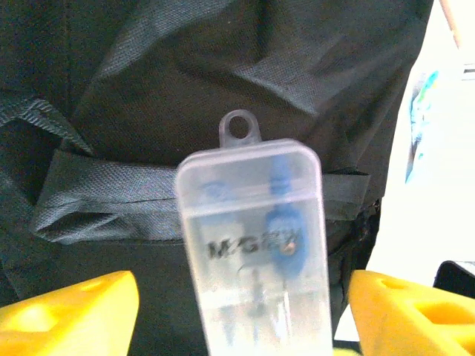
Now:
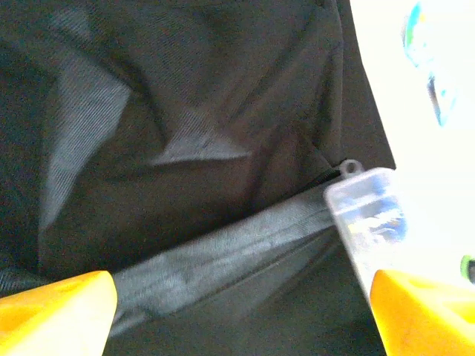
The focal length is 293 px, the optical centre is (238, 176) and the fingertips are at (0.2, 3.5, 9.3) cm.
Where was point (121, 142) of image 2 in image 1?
[215, 32]
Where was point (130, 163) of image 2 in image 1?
[213, 59]
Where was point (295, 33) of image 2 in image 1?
[390, 27]
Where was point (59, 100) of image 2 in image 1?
out of view
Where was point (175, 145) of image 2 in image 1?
[267, 65]
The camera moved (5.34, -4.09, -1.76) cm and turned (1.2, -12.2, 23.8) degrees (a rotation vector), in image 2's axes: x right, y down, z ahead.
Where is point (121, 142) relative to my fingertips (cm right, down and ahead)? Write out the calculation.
Same point in image 1: (215, 32)
Lens distortion: small
Corrected for the turn = (215, 32) rotated by (-1.2, 12.2, -23.8) degrees = (222, 50)
Parallax in x = 222 − 121 = 101 px
Pixels from centre = 222 − 238 = -16 px
Depth = (focal length × move right − pixels from centre × move ahead) ÷ parallax = (293 × 5.34 − (-16) × (-1.76)) ÷ 101 = (1564.62 − 28.16) ÷ 101 = 1536.46 ÷ 101 = 15.2 cm
Right of the camera = (x − centre x) × depth ÷ focal length = (121 − 238) × 15.2 ÷ 293 = -6.1 cm
Down from the camera = (y − centre y) × depth ÷ focal length = (142 − 176) × 15.2 ÷ 293 = -1.8 cm
From the fingertips = (right, down, depth) − fingertips = (-6.1, -1.8, 15.2) − (0.2, 3.5, 9.3) = (-6.3, -5.3, 5.9) cm
Would the fingertips close on that exact spot? no
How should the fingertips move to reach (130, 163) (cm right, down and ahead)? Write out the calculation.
Same point in image 1: (213, 59)
Lens distortion: small
Corrected for the turn = (213, 59) rotated by (-1.2, 12.2, -23.8) degrees = (231, 74)
Parallax in x = 231 − 130 = 101 px
Pixels from centre = 231 − 238 = -7 px
Depth = (focal length × move right − pixels from centre × move ahead) ÷ parallax = (293 × 5.34 − (-7) × (-1.76)) ÷ 101 = (1564.62 − 12.32) ÷ 101 = 1552.3 ÷ 101 = 15.4 cm
Right of the camera = (x − centre x) × depth ÷ focal length = (130 − 238) × 15.4 ÷ 293 = -5.7 cm
Down from the camera = (y − centre y) × depth ÷ focal length = (163 − 176) × 15.4 ÷ 293 = -0.7 cm
From the fingertips = (right, down, depth) − fingertips = (-5.7, -0.7, 15.4) − (0.2, 3.5, 9.3) = (-5.9, -4.2, 6.1) cm
Would the fingertips close on that exact spot? no
